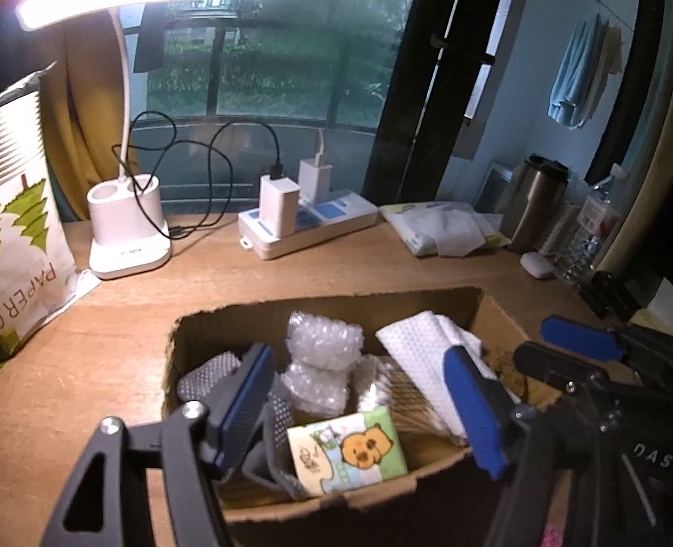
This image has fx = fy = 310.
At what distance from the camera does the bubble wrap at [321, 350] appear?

approx. 8 inches

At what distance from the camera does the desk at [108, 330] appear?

approx. 9 inches

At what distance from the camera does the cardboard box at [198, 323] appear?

approx. 7 inches

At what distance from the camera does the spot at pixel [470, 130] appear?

approx. 77 inches

